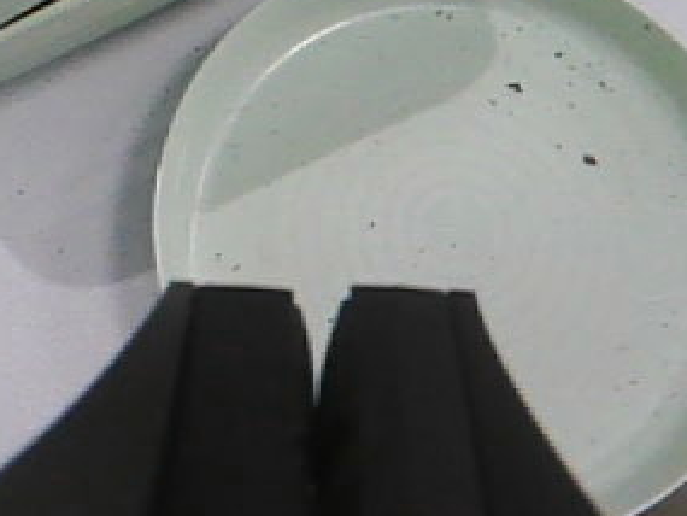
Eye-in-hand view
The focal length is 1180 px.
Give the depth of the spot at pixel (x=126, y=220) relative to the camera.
Roughly 36.5 cm.
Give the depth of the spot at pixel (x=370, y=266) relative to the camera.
Roughly 36.3 cm.
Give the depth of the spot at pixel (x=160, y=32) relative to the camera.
Roughly 38.6 cm.
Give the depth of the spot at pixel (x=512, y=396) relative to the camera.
Roughly 9.9 cm.
